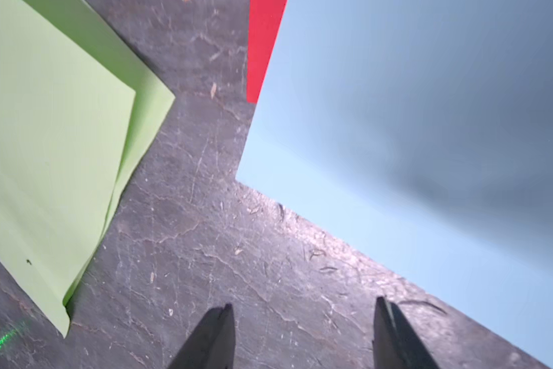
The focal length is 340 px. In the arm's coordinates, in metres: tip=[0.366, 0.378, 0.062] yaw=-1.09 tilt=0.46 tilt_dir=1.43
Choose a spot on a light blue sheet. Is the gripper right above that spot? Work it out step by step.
Light blue sheet: at (520, 110)
Going straight down, the gripper lands at: (344, 249)
Gap right in the picture: about 0.056 m
Gap up in the picture: about 0.058 m
Picture right, in the arm's axes = (cos(yaw), sin(yaw)) = (cos(-1.09), sin(-1.09)) = (0.462, -0.887)
Picture up, in the arm's axes = (-sin(yaw), cos(yaw)) = (0.887, 0.462)
Move = gap right * picture right + gap up * picture up = 0.056 * (0.462, -0.887) + 0.058 * (0.887, 0.462) = (0.077, -0.023) m
Target = tip + move = (0.366, 0.378) + (0.077, -0.023) = (0.443, 0.355) m
Distance to move = sqrt(0.077^2 + (-0.023)^2) = 0.080 m
Lined up (within 0.02 m)? 0.080 >= 0.02, so no
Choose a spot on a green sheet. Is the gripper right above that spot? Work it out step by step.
Green sheet: at (56, 108)
Going straight down, the gripper lands at: (344, 249)
Gap right in the picture: about -0.169 m
Gap up in the picture: about 0.049 m
Picture right, in the arm's axes = (cos(yaw), sin(yaw)) = (cos(-1.09), sin(-1.09)) = (0.462, -0.887)
Picture up, in the arm's axes = (-sin(yaw), cos(yaw)) = (0.887, 0.462)
Move = gap right * picture right + gap up * picture up = -0.169 * (0.462, -0.887) + 0.049 * (0.887, 0.462) = (-0.035, 0.173) m
Target = tip + move = (0.366, 0.378) + (-0.035, 0.173) = (0.331, 0.551) m
Distance to move = sqrt((-0.035)^2 + 0.173^2) = 0.177 m
Lined up (within 0.02 m)? 0.177 >= 0.02, so no
